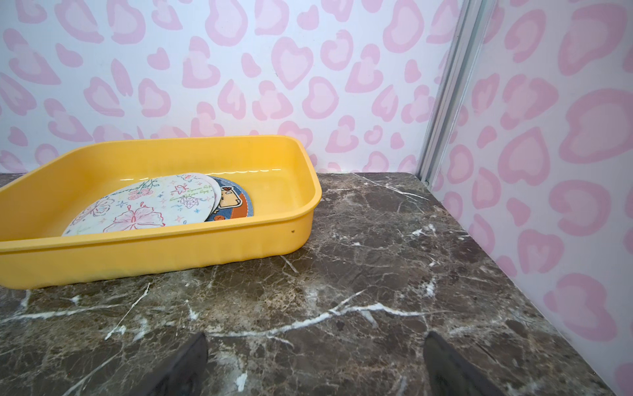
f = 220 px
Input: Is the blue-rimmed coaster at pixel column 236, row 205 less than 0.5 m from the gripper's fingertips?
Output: Yes
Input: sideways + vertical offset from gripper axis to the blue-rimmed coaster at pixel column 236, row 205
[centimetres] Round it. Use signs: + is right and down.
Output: (-12, 7)
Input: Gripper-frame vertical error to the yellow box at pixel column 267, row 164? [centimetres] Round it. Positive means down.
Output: 5
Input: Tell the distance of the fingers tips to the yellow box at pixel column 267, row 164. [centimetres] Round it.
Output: 37
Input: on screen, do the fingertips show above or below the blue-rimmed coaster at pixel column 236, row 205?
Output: Below
